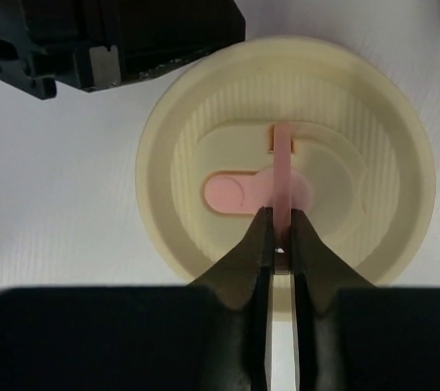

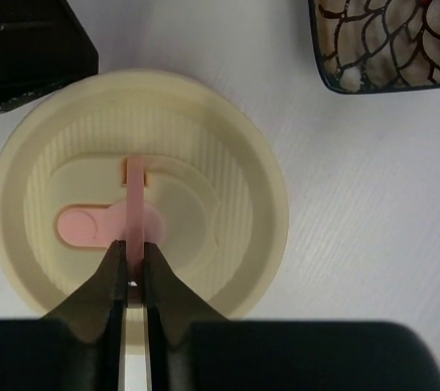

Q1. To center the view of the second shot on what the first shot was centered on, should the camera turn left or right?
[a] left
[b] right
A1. [a] left

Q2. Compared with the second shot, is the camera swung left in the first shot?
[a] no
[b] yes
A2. [b] yes

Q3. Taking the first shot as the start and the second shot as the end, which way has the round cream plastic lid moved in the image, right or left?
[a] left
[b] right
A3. [a] left

